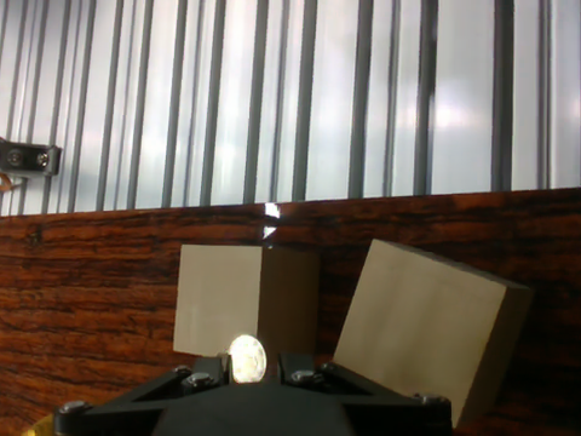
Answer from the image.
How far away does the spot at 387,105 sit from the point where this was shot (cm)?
32.0 cm.

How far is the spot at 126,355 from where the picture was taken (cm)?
40.8 cm.

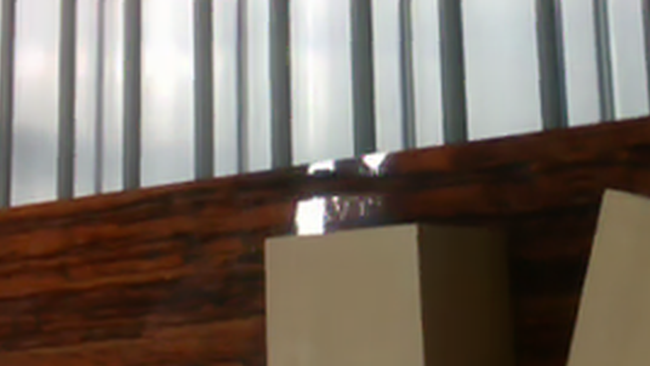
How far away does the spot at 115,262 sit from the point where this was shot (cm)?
48.4 cm.

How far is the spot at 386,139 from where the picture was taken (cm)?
41.1 cm.

